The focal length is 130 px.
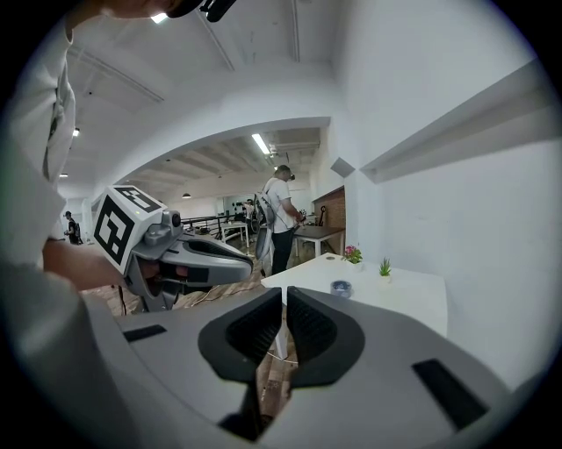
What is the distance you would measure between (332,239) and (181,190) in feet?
19.647

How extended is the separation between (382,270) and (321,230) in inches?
63.81

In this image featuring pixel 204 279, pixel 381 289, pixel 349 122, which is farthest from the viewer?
pixel 349 122

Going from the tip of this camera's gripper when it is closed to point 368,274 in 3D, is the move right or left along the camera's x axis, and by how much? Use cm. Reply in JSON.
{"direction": "right", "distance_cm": 47.3}

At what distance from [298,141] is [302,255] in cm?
298.4

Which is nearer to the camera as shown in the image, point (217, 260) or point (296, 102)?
point (217, 260)

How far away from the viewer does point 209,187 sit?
494.0 centimetres

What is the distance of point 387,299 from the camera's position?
1.359 ft

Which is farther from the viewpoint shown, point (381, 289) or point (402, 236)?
point (402, 236)

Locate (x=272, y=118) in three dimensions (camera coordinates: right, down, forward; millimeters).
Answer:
(-118, -1180, 1258)

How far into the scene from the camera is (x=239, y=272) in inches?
5.23

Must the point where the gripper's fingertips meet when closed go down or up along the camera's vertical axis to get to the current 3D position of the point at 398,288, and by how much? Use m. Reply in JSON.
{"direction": "down", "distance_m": 0.243}

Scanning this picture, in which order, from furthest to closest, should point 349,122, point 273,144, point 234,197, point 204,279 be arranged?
point 234,197 → point 273,144 → point 349,122 → point 204,279

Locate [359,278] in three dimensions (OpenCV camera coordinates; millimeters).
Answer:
(399, 286, 611)

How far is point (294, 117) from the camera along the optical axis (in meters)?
1.223

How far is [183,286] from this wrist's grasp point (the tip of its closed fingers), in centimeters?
10.2

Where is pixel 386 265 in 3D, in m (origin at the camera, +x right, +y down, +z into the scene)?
(0.485, 0.194, 0.515)

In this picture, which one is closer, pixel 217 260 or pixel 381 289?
pixel 217 260

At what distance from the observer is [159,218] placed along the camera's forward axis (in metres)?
0.124

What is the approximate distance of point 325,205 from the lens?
11.750 feet

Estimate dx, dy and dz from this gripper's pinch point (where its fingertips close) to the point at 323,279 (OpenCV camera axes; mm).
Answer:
(221, 242, 553)

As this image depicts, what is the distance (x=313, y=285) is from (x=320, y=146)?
10.816 feet

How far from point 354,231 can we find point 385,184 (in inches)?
22.29

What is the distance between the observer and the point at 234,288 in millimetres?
1868

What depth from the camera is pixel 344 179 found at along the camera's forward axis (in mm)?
1500

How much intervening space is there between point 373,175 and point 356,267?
96.8 cm

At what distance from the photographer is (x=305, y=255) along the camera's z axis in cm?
301.7
